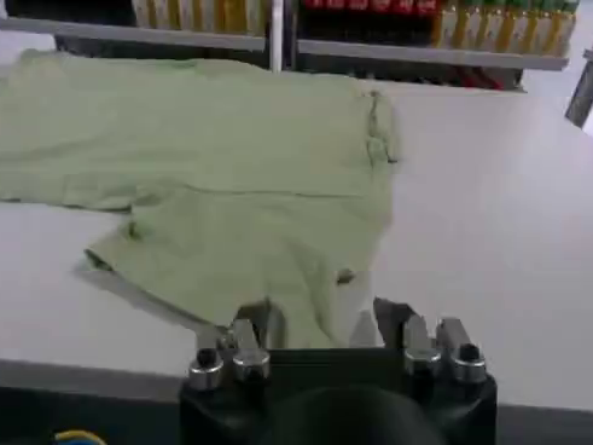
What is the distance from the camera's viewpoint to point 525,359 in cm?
22.5

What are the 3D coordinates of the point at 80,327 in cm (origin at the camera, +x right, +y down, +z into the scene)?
(-12.5, 6.1, 23.5)

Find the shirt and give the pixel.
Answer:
(214, 157)

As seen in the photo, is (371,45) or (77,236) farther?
(371,45)

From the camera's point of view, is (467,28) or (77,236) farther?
(467,28)

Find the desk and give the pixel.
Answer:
(527,243)

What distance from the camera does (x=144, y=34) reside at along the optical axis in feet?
4.213

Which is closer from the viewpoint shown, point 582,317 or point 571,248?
point 582,317

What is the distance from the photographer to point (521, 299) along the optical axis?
0.264m

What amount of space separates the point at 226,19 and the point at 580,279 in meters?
1.280

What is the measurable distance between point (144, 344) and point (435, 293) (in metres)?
0.186

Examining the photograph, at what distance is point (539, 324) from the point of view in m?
0.246

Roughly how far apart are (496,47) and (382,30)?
14.58 inches

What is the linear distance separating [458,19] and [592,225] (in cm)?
110.0

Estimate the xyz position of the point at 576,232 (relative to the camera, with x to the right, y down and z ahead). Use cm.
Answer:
(24.0, 0.9, 32.9)

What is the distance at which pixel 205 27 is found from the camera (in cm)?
129.2

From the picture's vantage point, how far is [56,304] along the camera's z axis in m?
0.250

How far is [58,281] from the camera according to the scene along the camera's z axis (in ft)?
0.871

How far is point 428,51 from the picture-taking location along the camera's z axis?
1199mm
